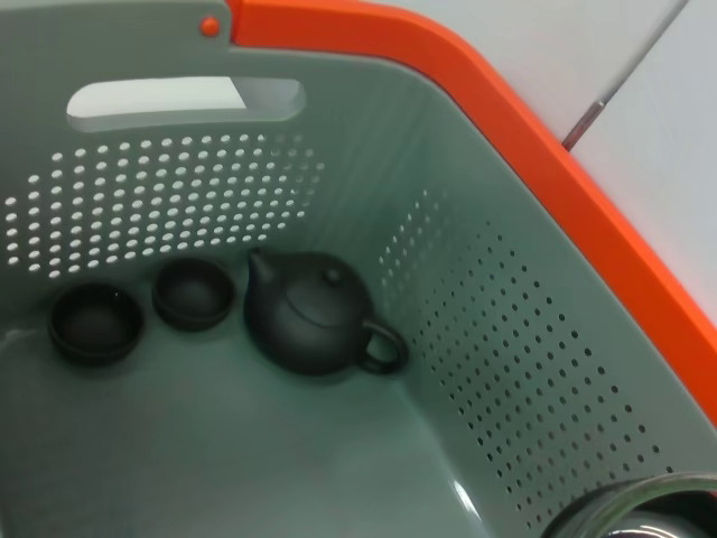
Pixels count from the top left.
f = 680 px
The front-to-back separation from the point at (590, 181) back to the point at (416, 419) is 4.7 inches.
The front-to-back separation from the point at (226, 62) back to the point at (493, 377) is 3.3 inches.
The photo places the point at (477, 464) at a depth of 15.8 inches.
